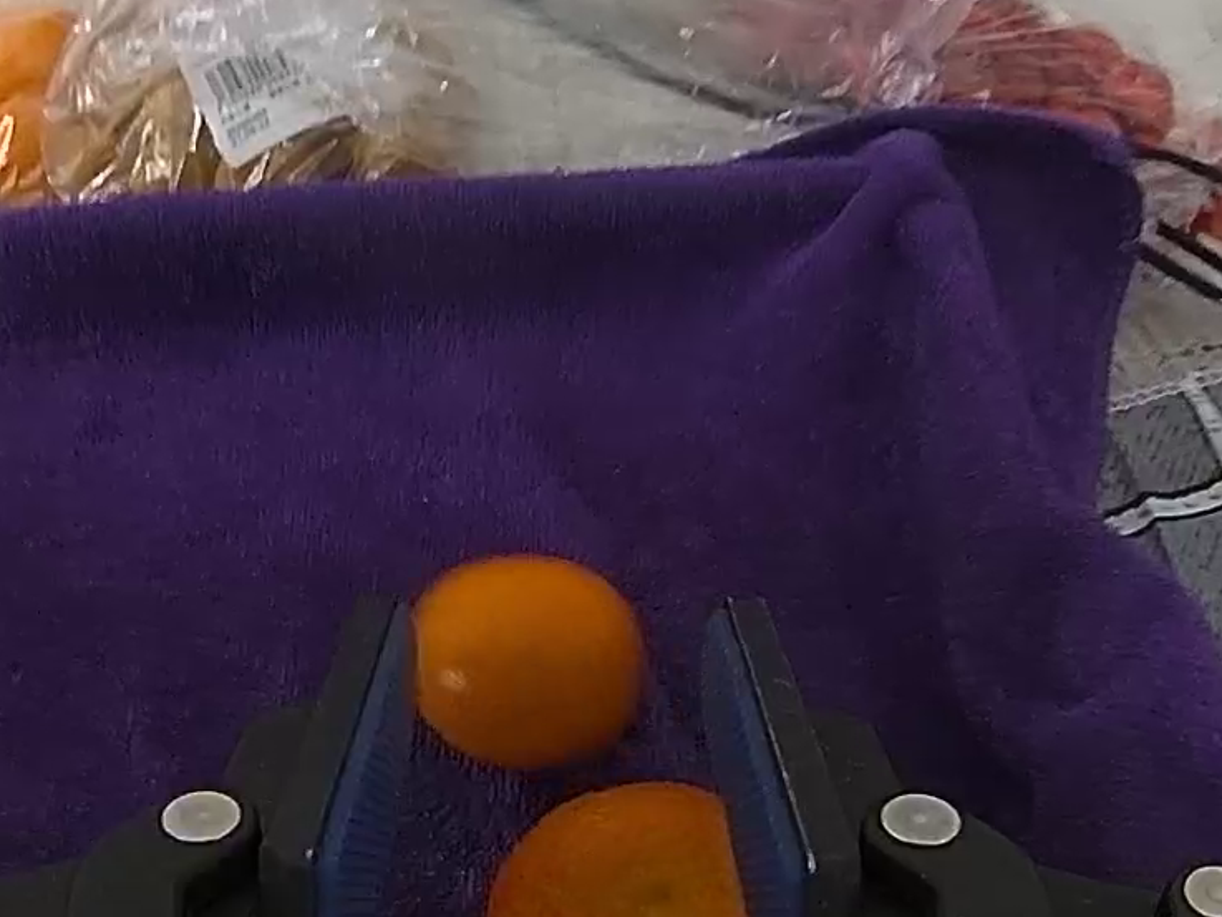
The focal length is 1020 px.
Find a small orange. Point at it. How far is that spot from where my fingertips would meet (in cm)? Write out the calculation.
Where the fingertips would meet: at (567, 649), depth ≈ 12.9 cm
Small orange: at (529, 660), depth ≈ 13.2 cm
Ahead = object depth - fingertip depth = 13.2 - 12.9 = 0.3 cm
Right of the fingertips ≈ -0.5 cm
Down from the fingertips ≈ 0.2 cm
Straight-line distance = √(ahead² + right² + down²) = √(0.3² + (-0.5)² + 0.2²) = 0.6 cm
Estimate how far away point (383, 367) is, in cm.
19.8
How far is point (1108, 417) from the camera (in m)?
0.19
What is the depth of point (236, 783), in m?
0.08
